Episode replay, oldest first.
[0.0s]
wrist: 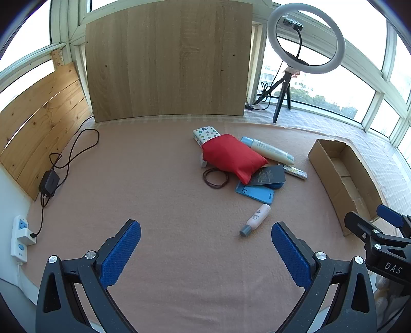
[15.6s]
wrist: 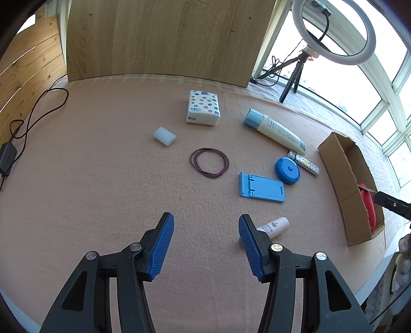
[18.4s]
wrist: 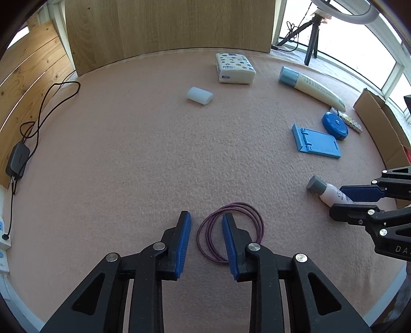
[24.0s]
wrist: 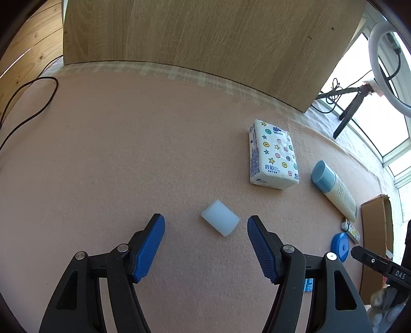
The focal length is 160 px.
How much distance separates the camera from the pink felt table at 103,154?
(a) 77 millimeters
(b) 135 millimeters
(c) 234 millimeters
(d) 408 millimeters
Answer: b
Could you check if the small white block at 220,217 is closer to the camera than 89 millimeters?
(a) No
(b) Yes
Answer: a
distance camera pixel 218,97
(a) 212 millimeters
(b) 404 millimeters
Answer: a
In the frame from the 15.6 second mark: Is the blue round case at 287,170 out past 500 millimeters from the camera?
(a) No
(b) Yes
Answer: a
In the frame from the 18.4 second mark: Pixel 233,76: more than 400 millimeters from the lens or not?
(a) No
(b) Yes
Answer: a
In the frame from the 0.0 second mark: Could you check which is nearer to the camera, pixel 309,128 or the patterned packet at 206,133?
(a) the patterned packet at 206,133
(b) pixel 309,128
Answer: a
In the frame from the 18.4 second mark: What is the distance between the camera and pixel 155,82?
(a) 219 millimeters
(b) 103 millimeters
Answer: a
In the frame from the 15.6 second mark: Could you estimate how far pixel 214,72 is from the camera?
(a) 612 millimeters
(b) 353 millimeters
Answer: b
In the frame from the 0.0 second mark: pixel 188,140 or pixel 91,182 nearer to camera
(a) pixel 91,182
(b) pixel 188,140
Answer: a
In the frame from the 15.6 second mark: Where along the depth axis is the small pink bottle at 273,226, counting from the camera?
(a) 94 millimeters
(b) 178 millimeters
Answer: b
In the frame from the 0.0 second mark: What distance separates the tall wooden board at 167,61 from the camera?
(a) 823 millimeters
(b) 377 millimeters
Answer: b
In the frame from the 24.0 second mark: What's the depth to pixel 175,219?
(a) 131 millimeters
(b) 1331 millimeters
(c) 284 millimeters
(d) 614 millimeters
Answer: a
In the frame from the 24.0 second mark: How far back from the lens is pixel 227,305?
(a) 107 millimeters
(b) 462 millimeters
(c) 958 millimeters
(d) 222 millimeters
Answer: a
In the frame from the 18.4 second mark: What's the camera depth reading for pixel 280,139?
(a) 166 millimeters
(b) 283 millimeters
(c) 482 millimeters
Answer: a
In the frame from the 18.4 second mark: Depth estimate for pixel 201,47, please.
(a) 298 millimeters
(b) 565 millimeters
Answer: a
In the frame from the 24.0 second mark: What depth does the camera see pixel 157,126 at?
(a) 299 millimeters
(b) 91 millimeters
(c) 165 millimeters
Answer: c
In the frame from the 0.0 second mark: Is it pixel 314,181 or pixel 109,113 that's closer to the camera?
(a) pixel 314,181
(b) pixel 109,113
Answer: a
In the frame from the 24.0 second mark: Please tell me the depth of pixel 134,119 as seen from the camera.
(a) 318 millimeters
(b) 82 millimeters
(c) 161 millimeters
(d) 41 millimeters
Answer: c
